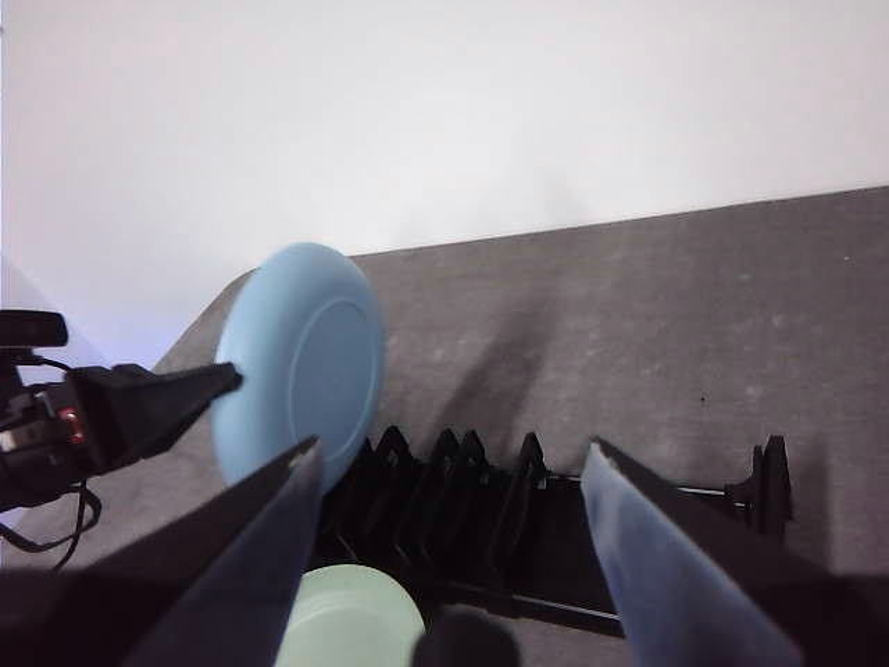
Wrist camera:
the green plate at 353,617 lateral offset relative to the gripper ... Left by 3.2 in
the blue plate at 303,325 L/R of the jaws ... Left
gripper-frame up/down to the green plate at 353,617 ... Down by 13.0 in
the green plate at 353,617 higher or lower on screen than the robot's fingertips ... Lower
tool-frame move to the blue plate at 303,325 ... Left by 4.0 in, down by 3.0 in and forward by 11.1 in
